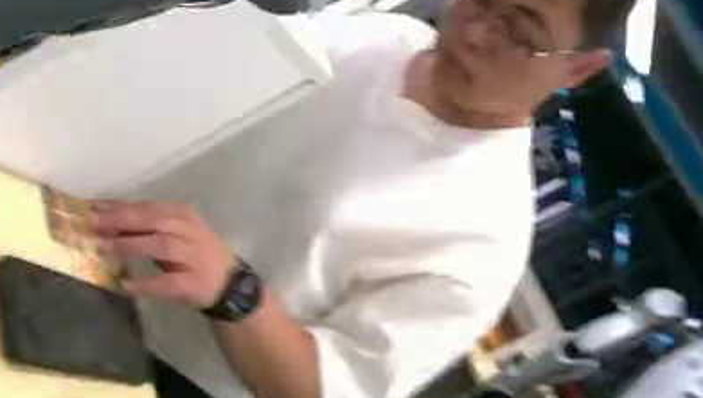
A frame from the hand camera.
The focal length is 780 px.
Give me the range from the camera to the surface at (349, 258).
The camera is 78.8 cm from the surface at (349, 258).

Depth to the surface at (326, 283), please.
Roughly 79.0 cm.

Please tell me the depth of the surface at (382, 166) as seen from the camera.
The surface at (382, 166) sits about 79.9 cm away.

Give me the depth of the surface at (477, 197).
About 79.0 cm from the camera.

